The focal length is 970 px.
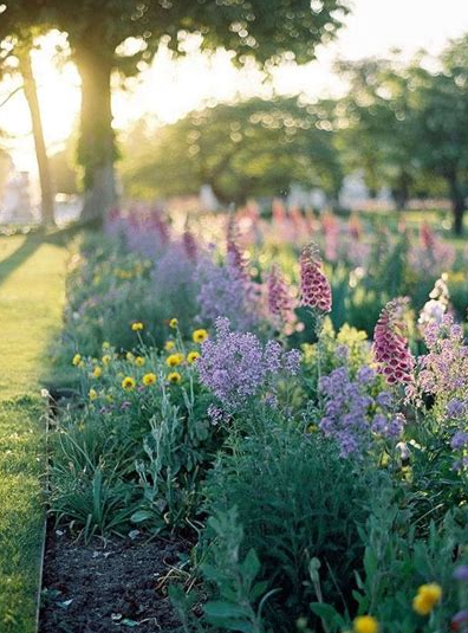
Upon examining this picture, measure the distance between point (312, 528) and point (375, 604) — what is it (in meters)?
0.53

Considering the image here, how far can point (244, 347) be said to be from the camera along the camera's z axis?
3.76 m

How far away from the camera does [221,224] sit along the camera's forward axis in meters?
14.1

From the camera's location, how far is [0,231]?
28.9 m

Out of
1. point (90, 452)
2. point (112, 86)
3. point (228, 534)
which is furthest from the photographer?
point (112, 86)

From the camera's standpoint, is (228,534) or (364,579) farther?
(364,579)

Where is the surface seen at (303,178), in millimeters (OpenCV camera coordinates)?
(3425, -6845, 48058)

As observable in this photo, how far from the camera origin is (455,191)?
96.8 ft

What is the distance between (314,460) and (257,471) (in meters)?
0.27

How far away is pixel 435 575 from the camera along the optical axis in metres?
2.93

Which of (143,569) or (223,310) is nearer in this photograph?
(143,569)

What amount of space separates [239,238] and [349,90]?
4036cm

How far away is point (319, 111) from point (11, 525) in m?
44.8

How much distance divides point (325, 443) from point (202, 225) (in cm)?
1099

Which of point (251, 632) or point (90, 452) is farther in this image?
point (90, 452)

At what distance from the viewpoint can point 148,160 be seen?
163 ft

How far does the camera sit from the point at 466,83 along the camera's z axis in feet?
95.1

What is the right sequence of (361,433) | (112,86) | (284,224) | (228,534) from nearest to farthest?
(228,534) < (361,433) < (284,224) < (112,86)

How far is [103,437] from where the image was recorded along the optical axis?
5.15m

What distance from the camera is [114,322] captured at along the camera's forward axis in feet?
27.0

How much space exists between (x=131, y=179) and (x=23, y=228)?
21.9 metres

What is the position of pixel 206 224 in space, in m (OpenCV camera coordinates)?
(-0.43, -1.44, 15.23)

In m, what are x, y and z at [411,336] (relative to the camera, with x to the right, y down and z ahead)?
(1.39, 0.16, 7.55)
